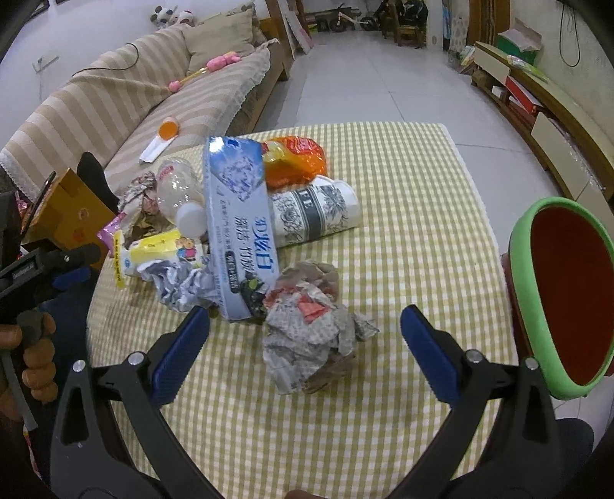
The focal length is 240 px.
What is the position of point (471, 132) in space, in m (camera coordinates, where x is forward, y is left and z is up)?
(0.925, -0.874, 0.583)

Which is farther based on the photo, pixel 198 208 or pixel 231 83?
pixel 231 83

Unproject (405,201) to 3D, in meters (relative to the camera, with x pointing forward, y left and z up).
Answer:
(0.238, -0.107, 0.044)

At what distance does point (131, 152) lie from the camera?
650 millimetres

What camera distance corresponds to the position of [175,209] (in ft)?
0.692

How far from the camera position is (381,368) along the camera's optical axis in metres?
0.160

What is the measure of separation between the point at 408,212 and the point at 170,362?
237 mm

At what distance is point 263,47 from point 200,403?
1.689 metres

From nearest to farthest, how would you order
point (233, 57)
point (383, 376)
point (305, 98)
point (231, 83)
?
point (383, 376) → point (231, 83) → point (233, 57) → point (305, 98)

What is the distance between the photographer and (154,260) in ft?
0.719

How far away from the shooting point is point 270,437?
0.144 meters

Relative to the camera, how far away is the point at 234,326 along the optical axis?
202 millimetres

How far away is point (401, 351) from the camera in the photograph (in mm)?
163

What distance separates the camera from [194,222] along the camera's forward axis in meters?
0.202

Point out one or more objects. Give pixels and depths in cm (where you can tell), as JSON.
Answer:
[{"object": "patterned paper cup", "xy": [314, 214], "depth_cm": 20.8}, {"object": "orange wrapper", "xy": [294, 161], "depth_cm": 25.3}, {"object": "low TV cabinet", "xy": [537, 99]}, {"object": "blue carton", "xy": [239, 223], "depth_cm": 17.4}, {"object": "crumpled newspaper ball", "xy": [310, 333], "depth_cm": 12.7}, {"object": "striped sofa", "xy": [126, 96]}]

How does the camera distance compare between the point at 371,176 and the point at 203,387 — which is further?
the point at 371,176

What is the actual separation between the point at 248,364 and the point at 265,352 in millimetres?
61

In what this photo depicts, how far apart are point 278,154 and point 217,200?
103 millimetres
